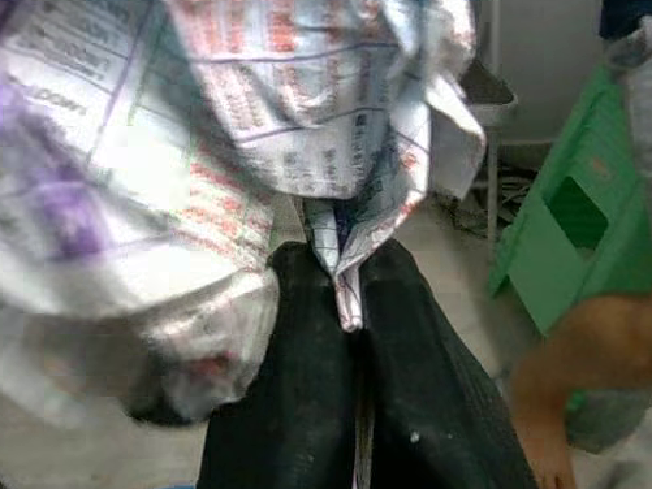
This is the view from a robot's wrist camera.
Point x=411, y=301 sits seven centimetres from the camera.
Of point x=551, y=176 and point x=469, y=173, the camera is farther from point x=551, y=176.
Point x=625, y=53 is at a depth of sixty-eight centimetres.
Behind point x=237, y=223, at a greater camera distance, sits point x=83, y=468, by seventy-eight centimetres.
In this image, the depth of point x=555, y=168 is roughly ninety-five centimetres.
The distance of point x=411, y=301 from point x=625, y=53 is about seventy-five centimetres.
